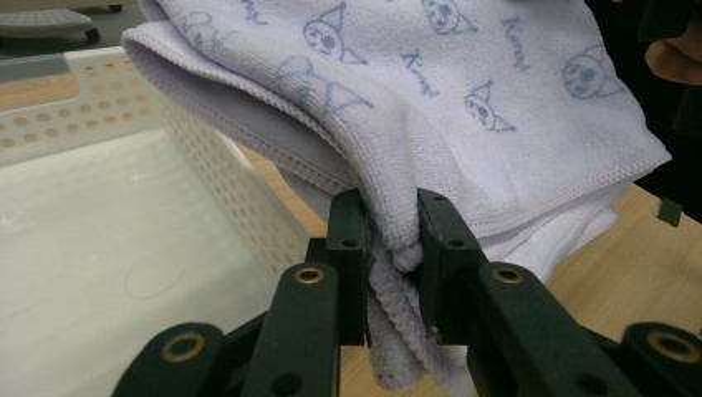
**The spot at (60,237) and the spot at (499,315): which is further from the camera?**
the spot at (60,237)

**What is the distance between the camera and the spot at (177,27) in mm?**
104 millimeters

**i need the depth for the spot at (404,263)
Answer in mm.**
91 millimeters

**From this vantage point, how far off is the spot at (373,166) in mm?**
91 millimeters

